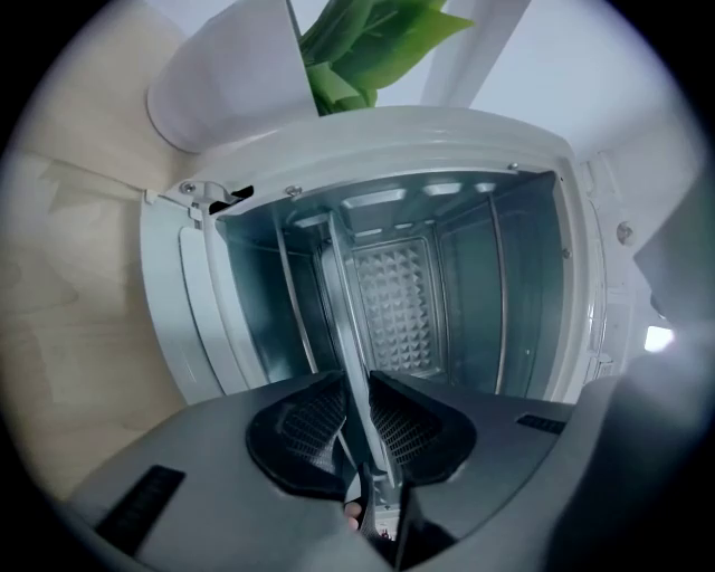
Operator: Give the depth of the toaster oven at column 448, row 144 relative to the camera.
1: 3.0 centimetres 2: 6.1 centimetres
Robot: 2
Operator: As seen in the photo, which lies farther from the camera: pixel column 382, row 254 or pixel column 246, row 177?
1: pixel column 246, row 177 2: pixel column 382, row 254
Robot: 2
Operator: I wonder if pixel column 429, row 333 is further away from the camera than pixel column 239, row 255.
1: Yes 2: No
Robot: 1
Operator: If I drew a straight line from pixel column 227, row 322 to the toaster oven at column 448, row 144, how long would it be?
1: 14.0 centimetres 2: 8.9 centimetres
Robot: 1
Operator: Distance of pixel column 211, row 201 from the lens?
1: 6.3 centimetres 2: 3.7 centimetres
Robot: 1
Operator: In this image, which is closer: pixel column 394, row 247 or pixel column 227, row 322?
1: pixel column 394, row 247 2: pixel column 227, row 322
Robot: 2
